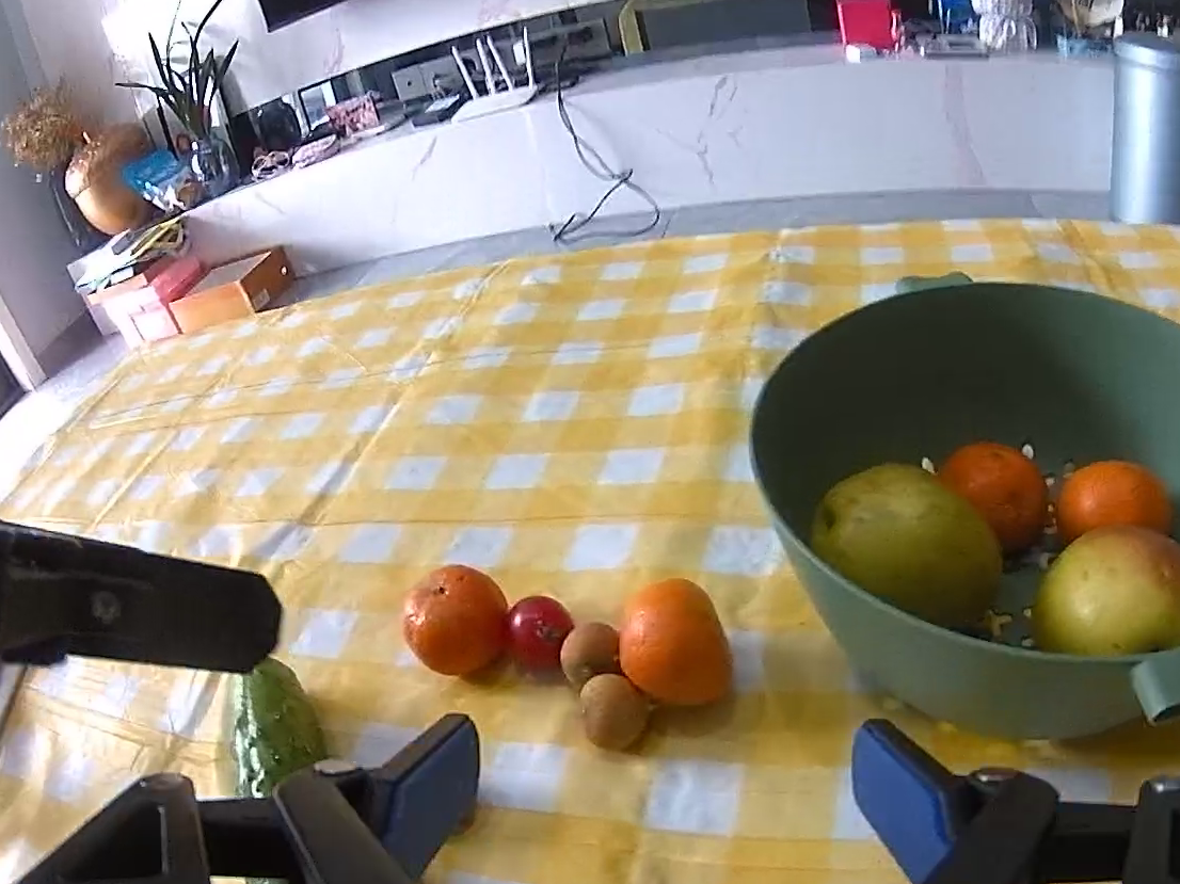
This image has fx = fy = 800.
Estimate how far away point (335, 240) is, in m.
1.917
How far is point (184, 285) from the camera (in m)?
1.957
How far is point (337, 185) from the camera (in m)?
1.797
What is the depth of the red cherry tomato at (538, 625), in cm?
30.9
